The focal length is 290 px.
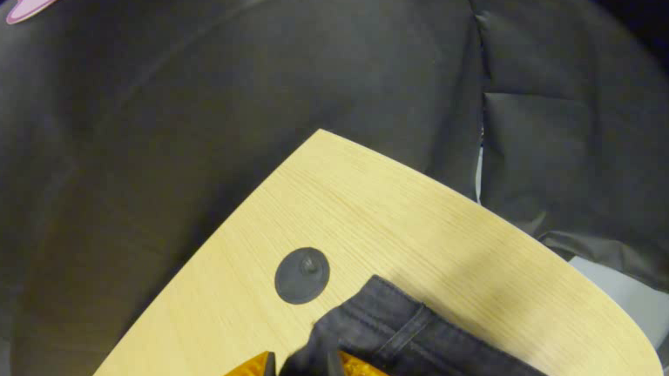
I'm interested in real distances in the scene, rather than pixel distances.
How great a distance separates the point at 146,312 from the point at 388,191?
380mm

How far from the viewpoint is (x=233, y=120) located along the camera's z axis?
11.66 inches

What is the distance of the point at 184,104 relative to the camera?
0.817 feet

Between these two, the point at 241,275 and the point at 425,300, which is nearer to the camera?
the point at 425,300

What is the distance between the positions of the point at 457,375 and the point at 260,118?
1.095ft

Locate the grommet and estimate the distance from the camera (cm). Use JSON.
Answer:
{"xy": [302, 274], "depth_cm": 23.2}

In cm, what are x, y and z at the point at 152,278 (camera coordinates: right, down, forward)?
(-24.7, 13.2, 30.4)

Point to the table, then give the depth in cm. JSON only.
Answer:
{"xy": [435, 216], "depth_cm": 20.8}

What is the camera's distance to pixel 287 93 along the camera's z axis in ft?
1.061

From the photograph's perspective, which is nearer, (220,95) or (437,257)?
(437,257)

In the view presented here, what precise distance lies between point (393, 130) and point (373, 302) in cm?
31.4

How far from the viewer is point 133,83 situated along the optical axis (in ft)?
0.658

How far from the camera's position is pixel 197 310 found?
263 mm

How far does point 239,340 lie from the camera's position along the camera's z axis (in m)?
0.213

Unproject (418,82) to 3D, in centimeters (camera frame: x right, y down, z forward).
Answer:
(13.0, -18.6, 38.6)

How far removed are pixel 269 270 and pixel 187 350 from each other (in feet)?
0.495

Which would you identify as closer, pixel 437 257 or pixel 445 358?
pixel 445 358

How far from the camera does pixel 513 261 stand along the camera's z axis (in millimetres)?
153

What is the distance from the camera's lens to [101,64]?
0.166 meters
